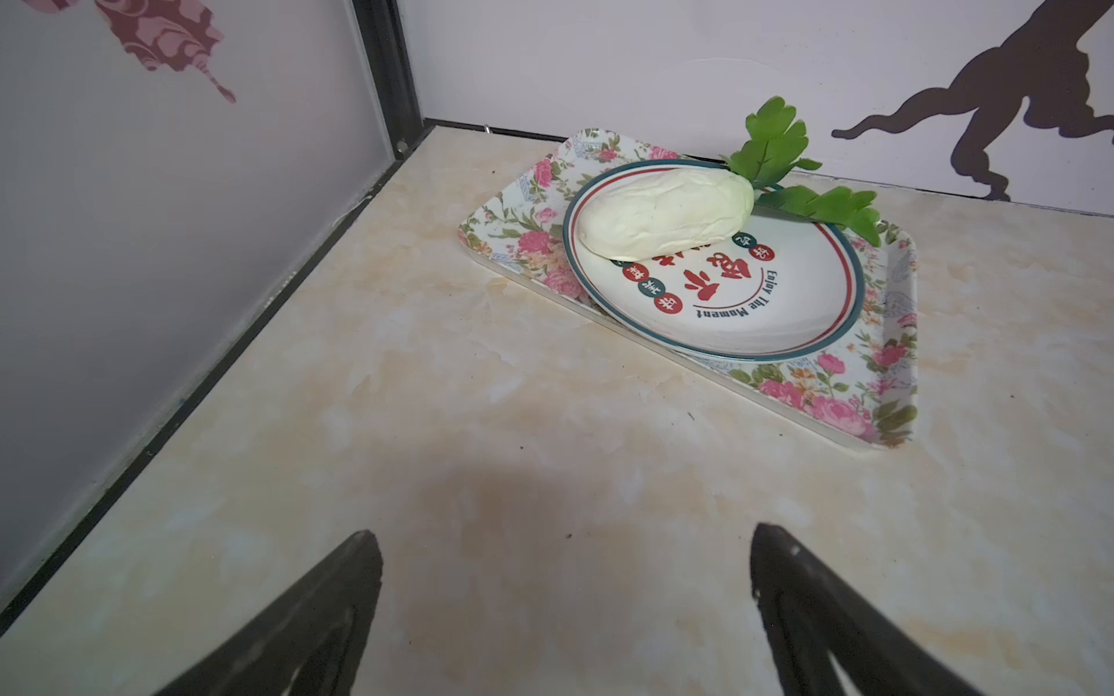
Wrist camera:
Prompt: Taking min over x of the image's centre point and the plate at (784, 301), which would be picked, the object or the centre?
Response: The centre.

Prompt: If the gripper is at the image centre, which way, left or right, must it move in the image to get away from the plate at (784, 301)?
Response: Left.

